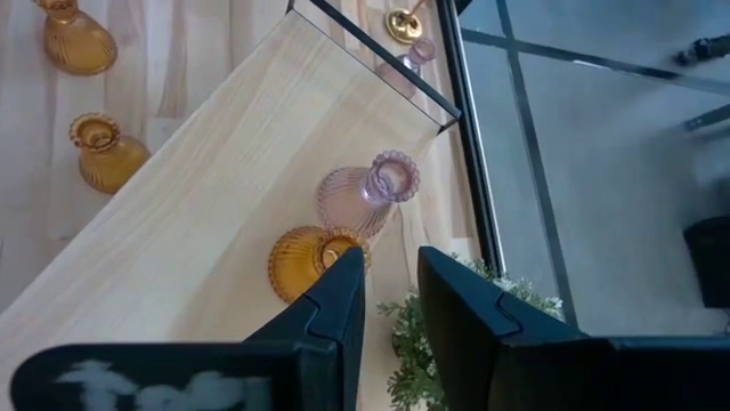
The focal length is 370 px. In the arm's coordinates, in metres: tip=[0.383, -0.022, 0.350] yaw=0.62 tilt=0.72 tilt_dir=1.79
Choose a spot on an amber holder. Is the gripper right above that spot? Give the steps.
Amber holder: pixel (311, 262)
Spot straight below the gripper: (292, 301)
Gap right in the image ≈ 0.007 m
Gap up in the image ≈ 0.027 m
Image right, in the arm's axes = (cos(yaw), sin(yaw)) = (cos(0.62), sin(0.62)) = (0.814, 0.581)
Image up, in the arm's axes = (-sin(yaw), cos(yaw)) = (-0.581, 0.814)
Move = gap right * image right + gap up * image up = 0.007 * (0.814, 0.581) + 0.027 * (-0.581, 0.814) = (-0.010, 0.026) m
Goal = tip + move = (0.383, -0.022) + (-0.010, 0.026) = (0.373, 0.004) m
Distance to move = sqrt((-0.010)^2 + 0.026^2) = 0.028 m
Lined up (within 0.02 m)? 0.028 >= 0.02, so no
